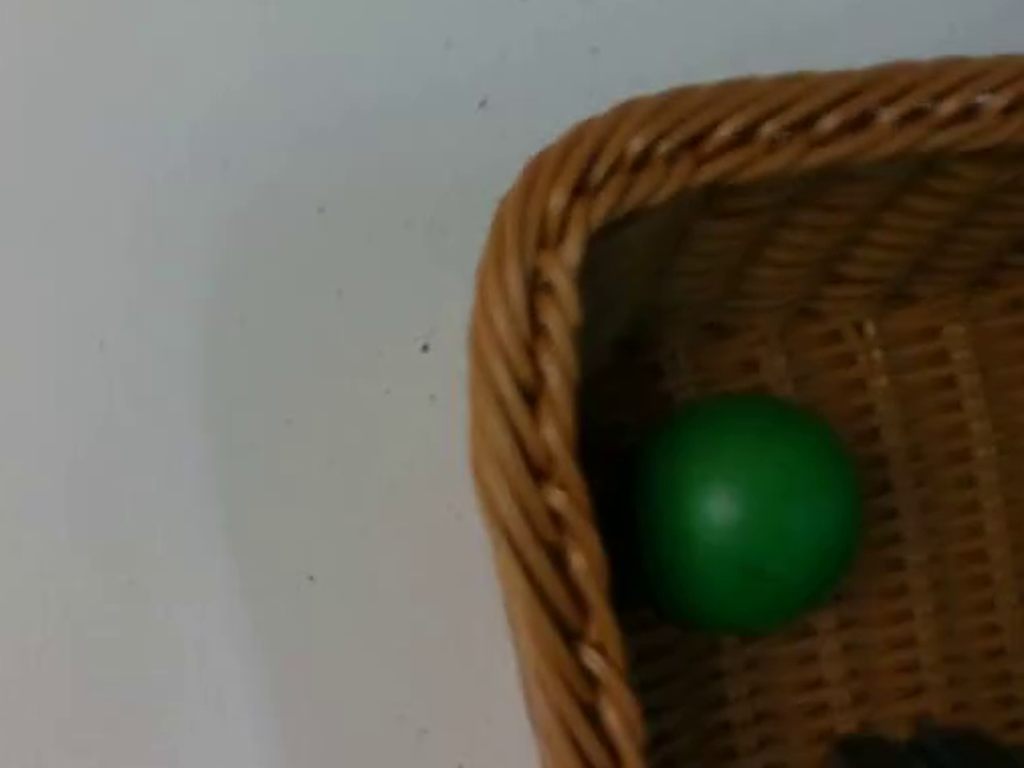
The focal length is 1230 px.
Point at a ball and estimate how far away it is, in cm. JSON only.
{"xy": [750, 574], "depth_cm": 25.0}
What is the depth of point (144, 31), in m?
0.239
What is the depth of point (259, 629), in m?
0.237
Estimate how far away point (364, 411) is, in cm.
24.7
